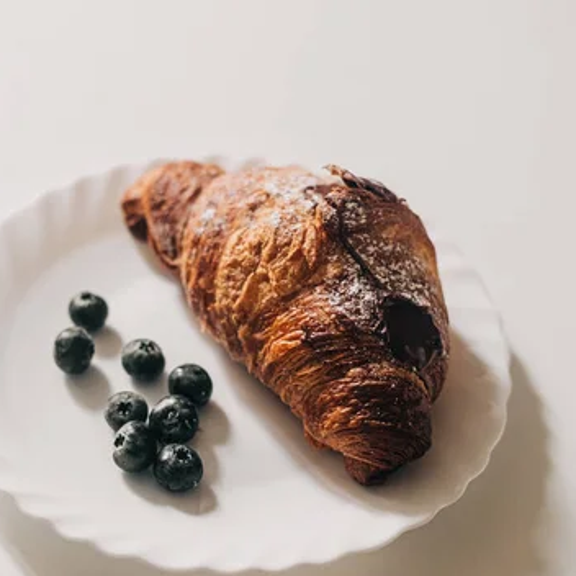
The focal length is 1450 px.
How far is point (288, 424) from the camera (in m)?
0.498
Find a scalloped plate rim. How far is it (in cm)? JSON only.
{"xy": [143, 553], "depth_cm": 44.6}
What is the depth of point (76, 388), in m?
0.508
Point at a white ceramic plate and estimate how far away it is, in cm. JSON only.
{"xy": [239, 421], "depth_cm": 50.0}
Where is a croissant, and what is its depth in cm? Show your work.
Position in the image: (311, 297)
Endpoints: (177, 162), (429, 444)
Apparent size = √((429 - 177)² + (444 - 162)²) = 378 px
Real size ≈ 12.6 cm
Distance = focal length · real size / apparent size = 1450 · 12.6 / 378 = 48.3 cm
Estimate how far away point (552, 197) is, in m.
0.585
